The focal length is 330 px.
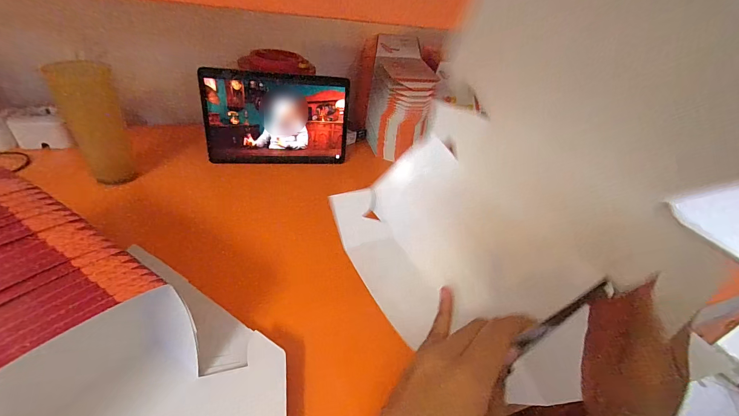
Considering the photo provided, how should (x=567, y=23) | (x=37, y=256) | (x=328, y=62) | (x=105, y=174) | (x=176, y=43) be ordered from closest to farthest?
(x=37, y=256) < (x=105, y=174) < (x=567, y=23) < (x=176, y=43) < (x=328, y=62)

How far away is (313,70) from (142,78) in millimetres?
346

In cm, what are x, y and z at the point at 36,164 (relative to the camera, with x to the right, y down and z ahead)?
(-53.0, -6.9, 52.5)

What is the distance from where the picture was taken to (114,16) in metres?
0.59

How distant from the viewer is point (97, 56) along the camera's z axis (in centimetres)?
59.9

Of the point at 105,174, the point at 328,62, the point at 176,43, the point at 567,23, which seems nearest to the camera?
the point at 105,174

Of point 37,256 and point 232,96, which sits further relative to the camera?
point 232,96

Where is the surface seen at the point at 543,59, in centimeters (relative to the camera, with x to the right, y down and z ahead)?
(32.5, -27.9, 61.9)

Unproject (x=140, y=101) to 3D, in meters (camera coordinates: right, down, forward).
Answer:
(-0.467, -0.217, 0.673)

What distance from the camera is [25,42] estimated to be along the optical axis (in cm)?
53.0

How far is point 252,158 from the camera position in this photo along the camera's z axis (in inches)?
24.69

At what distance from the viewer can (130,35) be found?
613 mm

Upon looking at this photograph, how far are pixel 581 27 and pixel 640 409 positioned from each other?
23.11 inches

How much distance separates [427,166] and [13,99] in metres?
0.69

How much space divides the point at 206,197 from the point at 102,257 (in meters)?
0.38

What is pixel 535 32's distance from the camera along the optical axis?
615mm

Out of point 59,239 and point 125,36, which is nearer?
point 59,239

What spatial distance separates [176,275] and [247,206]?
0.875 ft

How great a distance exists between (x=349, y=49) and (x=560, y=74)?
0.44 metres

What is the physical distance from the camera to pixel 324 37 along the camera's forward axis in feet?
2.43

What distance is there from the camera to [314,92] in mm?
589

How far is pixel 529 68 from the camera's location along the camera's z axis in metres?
0.65
